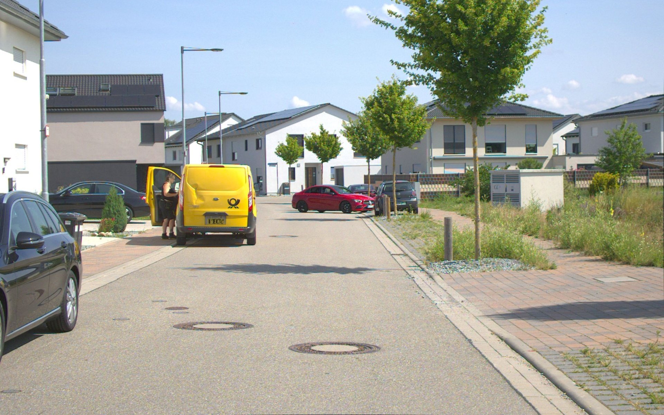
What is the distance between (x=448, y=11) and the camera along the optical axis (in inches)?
807

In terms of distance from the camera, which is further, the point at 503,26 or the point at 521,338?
the point at 503,26

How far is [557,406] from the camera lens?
8200 mm

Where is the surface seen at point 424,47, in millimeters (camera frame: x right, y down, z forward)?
(1703, -2776, 21253)

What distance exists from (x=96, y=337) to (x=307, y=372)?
3077 mm

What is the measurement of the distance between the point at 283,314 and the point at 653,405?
6679 millimetres

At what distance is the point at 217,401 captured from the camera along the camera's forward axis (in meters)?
8.32

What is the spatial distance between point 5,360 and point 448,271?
11.7 m

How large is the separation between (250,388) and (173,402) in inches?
30.1

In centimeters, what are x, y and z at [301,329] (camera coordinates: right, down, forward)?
(-30, 133, 1255)

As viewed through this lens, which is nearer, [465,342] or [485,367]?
[485,367]

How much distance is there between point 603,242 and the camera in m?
22.9

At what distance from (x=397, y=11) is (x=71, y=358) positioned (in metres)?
11.8

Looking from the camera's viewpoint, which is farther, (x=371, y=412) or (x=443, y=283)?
(x=443, y=283)

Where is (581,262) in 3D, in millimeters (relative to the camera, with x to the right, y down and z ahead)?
(4535, 1062, 21356)

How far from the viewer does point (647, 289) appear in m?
16.0

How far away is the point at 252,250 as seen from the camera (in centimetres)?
2683

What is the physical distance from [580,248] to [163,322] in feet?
46.0

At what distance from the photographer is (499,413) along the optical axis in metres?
7.94

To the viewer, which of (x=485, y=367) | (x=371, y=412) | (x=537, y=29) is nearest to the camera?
(x=371, y=412)

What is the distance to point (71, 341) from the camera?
1145cm

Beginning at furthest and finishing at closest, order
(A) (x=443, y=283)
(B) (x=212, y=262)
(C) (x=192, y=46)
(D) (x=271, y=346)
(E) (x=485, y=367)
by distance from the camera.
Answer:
(C) (x=192, y=46) > (B) (x=212, y=262) > (A) (x=443, y=283) > (D) (x=271, y=346) > (E) (x=485, y=367)

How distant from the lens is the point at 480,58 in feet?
66.9
